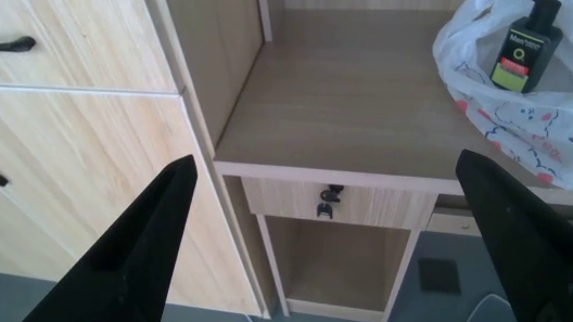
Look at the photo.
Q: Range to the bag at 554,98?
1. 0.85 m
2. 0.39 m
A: 2
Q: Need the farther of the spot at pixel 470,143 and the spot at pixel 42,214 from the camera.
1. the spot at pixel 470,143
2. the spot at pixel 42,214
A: 2
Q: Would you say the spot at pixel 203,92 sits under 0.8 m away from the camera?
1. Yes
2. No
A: 1
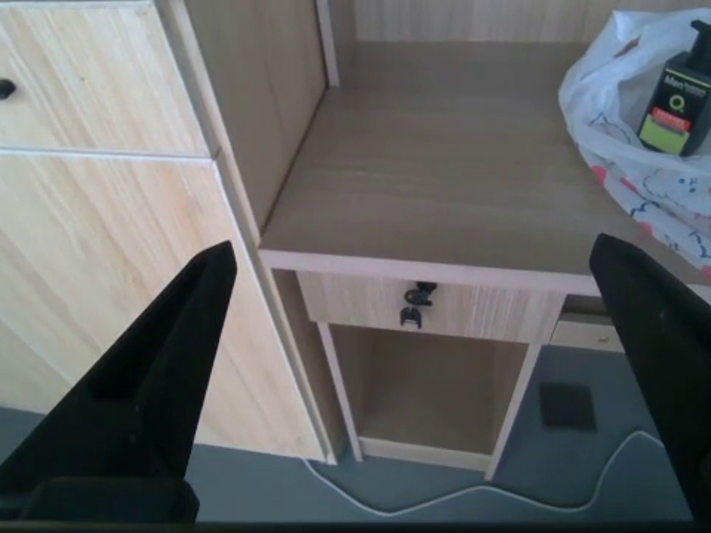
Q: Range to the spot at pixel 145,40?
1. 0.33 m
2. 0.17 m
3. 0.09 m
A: 1
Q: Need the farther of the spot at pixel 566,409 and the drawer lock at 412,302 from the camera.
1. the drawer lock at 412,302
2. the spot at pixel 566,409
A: 2
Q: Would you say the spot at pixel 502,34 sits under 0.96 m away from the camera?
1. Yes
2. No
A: 1
